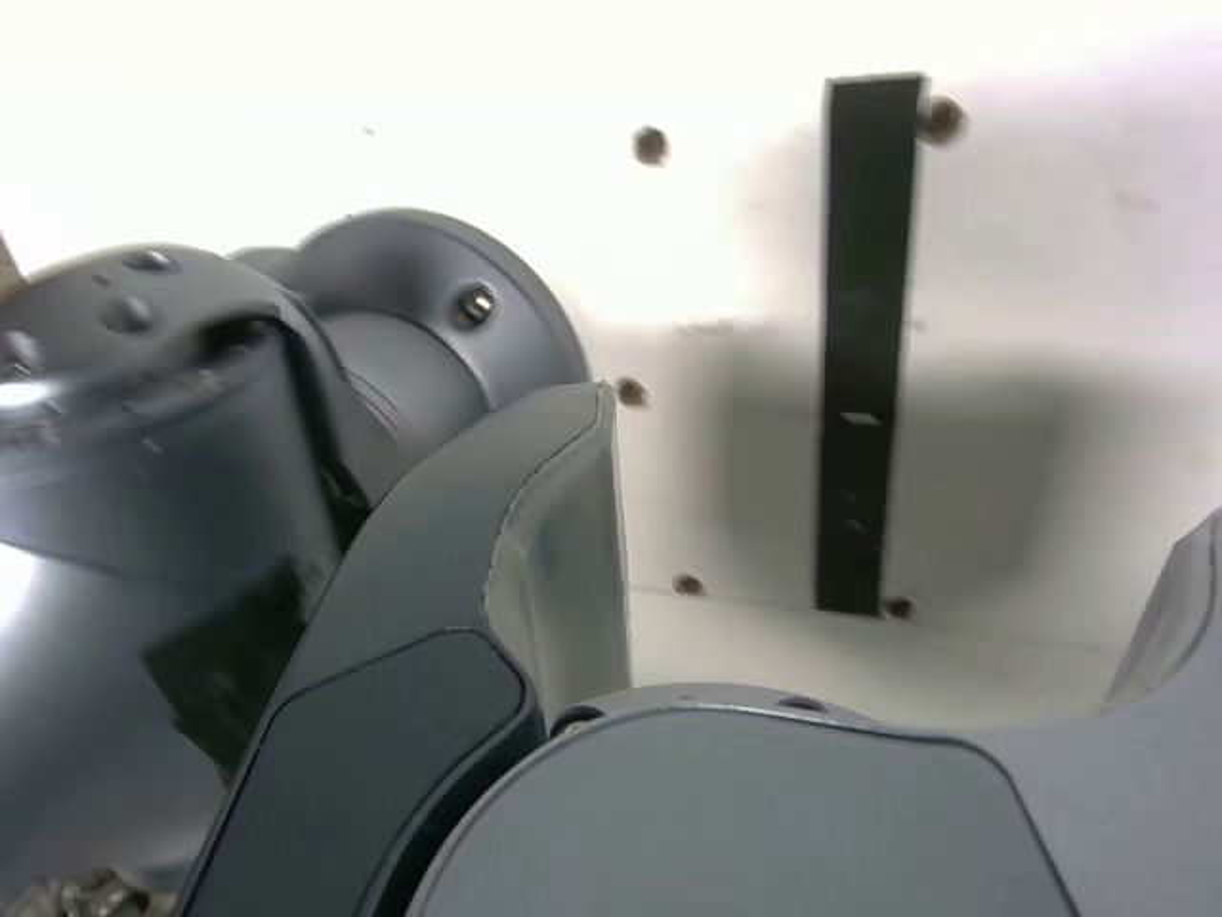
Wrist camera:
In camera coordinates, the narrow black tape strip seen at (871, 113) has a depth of 16 cm.
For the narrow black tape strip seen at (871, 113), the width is 2 cm.
